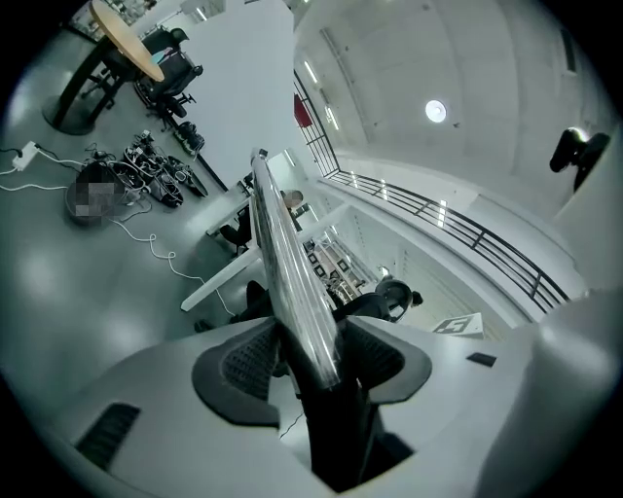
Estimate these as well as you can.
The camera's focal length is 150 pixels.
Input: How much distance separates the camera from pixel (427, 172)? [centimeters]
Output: 330.7 centimeters
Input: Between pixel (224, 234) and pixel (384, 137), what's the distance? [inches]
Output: 256.1 inches
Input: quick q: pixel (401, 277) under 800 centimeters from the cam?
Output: yep
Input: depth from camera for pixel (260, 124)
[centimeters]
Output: 259.4 centimeters
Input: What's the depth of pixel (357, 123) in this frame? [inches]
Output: 208.1 inches
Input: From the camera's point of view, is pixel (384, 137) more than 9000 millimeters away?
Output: nope
